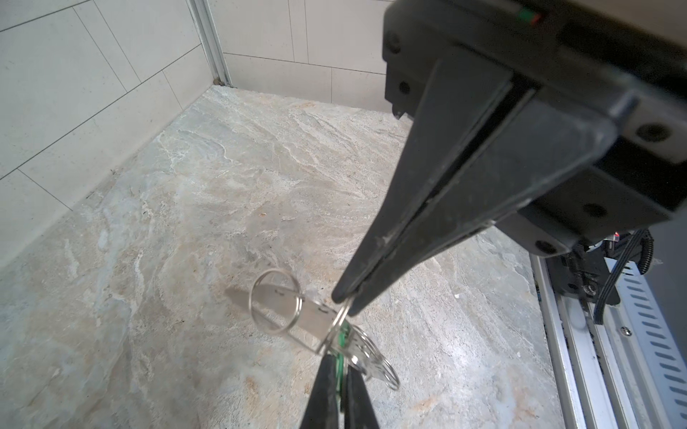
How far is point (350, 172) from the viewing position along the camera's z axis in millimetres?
447

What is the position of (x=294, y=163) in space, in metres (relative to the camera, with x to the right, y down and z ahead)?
(-0.071, -0.116, 0.461)

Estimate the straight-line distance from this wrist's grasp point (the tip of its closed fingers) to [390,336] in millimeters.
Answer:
218

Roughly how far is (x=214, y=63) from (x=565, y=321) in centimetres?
86.1

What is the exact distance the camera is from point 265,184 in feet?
1.410

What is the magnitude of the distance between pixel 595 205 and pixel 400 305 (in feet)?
0.818

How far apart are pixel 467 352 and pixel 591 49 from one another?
0.296 m

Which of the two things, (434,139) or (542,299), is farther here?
(542,299)

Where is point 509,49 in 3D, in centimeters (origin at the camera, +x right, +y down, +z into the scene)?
(4.7, -4.4, 6.3)

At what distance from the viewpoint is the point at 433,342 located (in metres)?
0.284

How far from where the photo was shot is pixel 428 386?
259mm

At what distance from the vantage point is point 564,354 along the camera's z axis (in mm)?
275

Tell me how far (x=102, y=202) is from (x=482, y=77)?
547 mm

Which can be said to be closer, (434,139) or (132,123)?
(434,139)

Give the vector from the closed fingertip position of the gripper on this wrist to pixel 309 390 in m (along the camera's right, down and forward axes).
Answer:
(-0.023, 0.112, 0.164)

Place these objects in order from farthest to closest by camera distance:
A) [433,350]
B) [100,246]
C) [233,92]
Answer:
[233,92]
[100,246]
[433,350]

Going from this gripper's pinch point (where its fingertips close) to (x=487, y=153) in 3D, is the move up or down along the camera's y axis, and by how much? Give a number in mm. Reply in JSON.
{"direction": "up", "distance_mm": 69}

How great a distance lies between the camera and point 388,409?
0.248 meters

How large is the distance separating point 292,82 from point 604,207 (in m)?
0.693

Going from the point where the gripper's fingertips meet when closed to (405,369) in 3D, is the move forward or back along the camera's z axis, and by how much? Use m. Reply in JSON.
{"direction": "forward", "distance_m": 0.175}

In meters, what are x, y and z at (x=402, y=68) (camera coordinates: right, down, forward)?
(0.026, -0.055, 0.089)

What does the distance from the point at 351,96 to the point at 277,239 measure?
0.446 metres

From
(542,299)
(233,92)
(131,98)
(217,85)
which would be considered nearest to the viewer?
(542,299)

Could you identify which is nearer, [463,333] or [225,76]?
[463,333]

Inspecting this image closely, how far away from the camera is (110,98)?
442 mm

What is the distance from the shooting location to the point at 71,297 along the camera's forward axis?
0.315 meters

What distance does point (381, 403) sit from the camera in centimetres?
25.1
